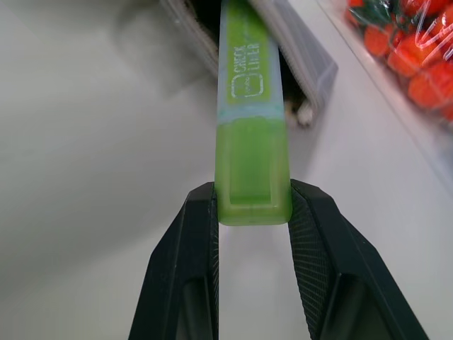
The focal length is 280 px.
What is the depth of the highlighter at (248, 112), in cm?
10.6
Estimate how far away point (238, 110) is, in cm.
10.3
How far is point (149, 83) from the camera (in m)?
0.16
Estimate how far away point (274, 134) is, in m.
0.10
